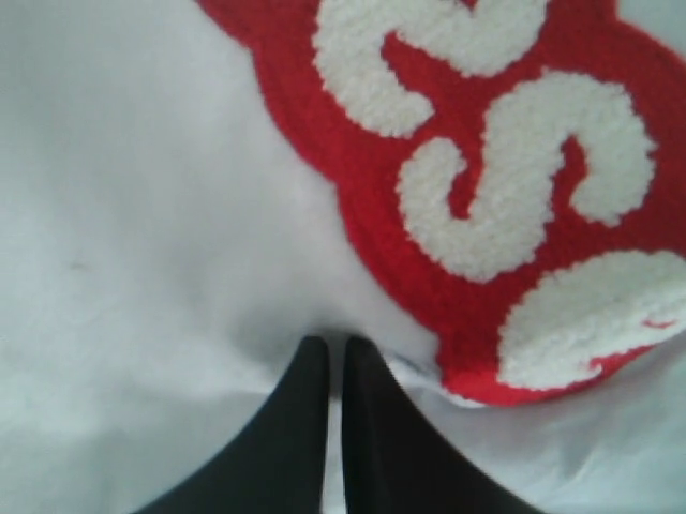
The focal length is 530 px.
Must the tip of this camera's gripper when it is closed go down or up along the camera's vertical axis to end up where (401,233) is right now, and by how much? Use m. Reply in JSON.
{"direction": "up", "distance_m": 0.032}

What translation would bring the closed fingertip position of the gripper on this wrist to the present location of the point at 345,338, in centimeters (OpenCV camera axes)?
(0.2, -0.8, 0.0)

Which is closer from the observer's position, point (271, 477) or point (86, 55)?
point (271, 477)

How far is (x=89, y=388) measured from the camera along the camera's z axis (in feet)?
0.420

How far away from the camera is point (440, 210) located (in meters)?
0.110

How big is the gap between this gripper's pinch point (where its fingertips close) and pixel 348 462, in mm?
25

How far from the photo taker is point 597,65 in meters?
0.098

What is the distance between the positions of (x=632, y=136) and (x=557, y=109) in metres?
0.014

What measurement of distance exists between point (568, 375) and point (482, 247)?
0.105 feet

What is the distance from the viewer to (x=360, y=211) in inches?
4.44

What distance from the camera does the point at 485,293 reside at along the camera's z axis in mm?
111

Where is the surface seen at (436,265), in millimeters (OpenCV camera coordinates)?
(20, 7, 113)

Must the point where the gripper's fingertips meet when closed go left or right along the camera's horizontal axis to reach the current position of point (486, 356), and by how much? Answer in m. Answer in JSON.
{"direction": "right", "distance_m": 0.031}

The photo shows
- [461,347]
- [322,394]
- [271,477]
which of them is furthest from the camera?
[461,347]

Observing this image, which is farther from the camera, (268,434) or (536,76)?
(536,76)

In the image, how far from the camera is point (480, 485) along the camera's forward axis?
0.066 m

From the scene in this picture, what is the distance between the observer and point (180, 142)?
11.2cm

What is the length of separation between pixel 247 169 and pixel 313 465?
0.207ft

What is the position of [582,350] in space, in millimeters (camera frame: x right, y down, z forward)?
(47, 23, 105)

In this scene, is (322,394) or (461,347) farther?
(461,347)

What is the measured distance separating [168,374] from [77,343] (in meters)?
0.023

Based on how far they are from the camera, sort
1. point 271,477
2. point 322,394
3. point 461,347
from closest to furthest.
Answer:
1. point 271,477
2. point 322,394
3. point 461,347

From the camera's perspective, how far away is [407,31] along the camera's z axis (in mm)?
103

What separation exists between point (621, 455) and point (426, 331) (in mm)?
53

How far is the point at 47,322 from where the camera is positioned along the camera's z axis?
4.93 inches

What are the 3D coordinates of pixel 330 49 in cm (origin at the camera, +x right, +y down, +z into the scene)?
(-0.2, -3.7, 10.6)
